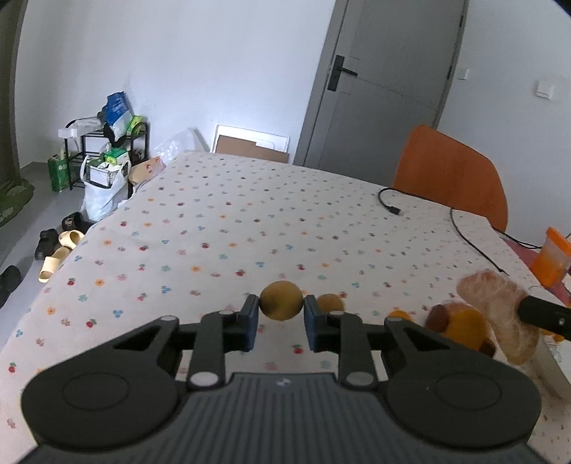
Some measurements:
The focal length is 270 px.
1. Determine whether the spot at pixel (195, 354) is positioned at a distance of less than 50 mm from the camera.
no
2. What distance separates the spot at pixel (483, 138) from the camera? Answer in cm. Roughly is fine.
108 cm.
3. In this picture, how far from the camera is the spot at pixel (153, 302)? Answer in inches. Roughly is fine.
The spot at pixel (153, 302) sits about 7 in away.
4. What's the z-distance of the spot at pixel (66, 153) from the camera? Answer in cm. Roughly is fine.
That's 134 cm.
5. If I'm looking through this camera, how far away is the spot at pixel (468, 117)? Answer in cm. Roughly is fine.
I'd say 119 cm.
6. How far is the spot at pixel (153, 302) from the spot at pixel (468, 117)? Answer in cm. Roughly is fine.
Around 176 cm.
